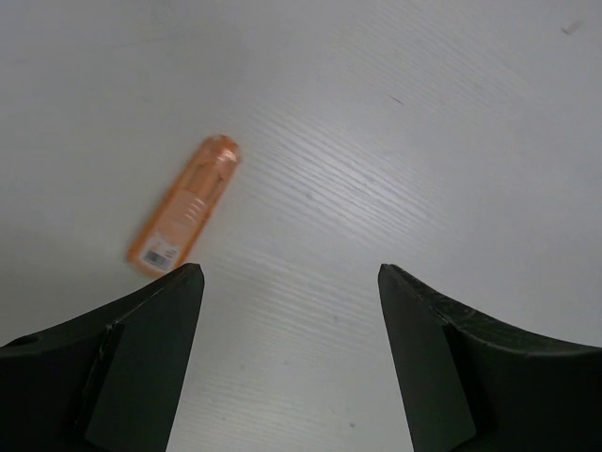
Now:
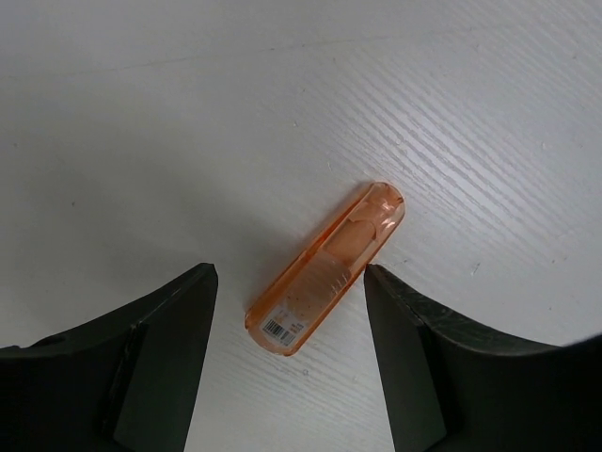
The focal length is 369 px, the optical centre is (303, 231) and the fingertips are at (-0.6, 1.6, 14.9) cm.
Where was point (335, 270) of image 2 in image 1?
[194, 203]
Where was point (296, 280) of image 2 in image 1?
[164, 215]
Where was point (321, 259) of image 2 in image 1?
[181, 196]
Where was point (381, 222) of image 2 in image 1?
[224, 163]
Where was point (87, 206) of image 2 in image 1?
out of view
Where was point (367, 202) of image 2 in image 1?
[209, 150]
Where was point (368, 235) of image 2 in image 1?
[216, 175]
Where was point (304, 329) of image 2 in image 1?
[177, 253]
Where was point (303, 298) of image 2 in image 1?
[172, 227]
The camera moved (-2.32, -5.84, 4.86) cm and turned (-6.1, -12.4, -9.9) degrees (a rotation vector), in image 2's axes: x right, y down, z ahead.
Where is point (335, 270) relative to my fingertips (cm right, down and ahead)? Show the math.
In image 1: (194, 203)
Lens distortion: small
Without the rotation = (194, 203) rotated by (6.1, 12.4, 9.9) degrees = (285, 154)
Parallax in y = 154 − 270 = -116 px
Pixels from centre = 154 − 231 = -77 px
Depth = (focal length × move down − pixels from centre × move ahead) / parallax = (369 × (-5.84) − (-77) × 4.86) / (-116) = (-2154.96 − (-374.22)) / (-116) = -1780.74 / (-116) = 15.4 cm
Right of the camera = (x − centre x) × depth / focal length = (335 − 303) × 15.4 / 369 = 1.3 cm
Down from the camera = (y − centre y) × depth / focal length = (270 − 231) × 15.4 / 369 = 1.6 cm
From the fingertips = (right, down, depth) − fingertips = (1.3, 1.6, 15.4) − (-0.6, 1.6, 14.9) = (1.9, 0.0, 0.5) cm
Would the fingertips close on that exact spot? yes
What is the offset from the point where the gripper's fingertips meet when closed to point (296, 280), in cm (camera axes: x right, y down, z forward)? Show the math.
In image 1: (164, 215)
Lens distortion: small
Without the rotation = (164, 215) rotated by (6.1, 12.4, 9.9) degrees = (256, 161)
Parallax in y = 161 − 280 = -119 px
Pixels from centre = 161 − 231 = -70 px
Depth = (focal length × move down − pixels from centre × move ahead) / parallax = (369 × (-5.84) − (-70) × 4.86) / (-119) = (-2154.96 − (-340.2)) / (-119) = -1814.76 / (-119) = 15.3 cm
Right of the camera = (x − centre x) × depth / focal length = (296 − 303) × 15.3 / 369 = -0.3 cm
Down from the camera = (y − centre y) × depth / focal length = (280 − 231) × 15.3 / 369 = 2.0 cm
From the fingertips = (right, down, depth) − fingertips = (-0.3, 2.0, 15.3) − (-0.6, 1.6, 14.9) = (0.3, 0.4, 0.4) cm
Would the fingertips close on that exact spot? yes
